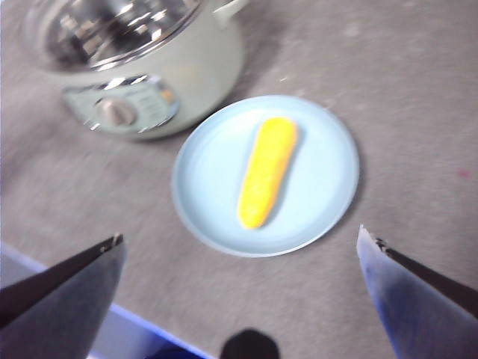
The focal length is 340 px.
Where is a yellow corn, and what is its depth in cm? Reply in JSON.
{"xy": [276, 137], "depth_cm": 35.7}
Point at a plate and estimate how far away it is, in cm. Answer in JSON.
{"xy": [321, 179], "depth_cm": 36.0}
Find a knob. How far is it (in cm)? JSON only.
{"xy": [115, 111], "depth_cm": 36.9}
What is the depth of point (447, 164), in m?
0.341
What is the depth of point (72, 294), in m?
0.094
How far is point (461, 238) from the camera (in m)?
0.304
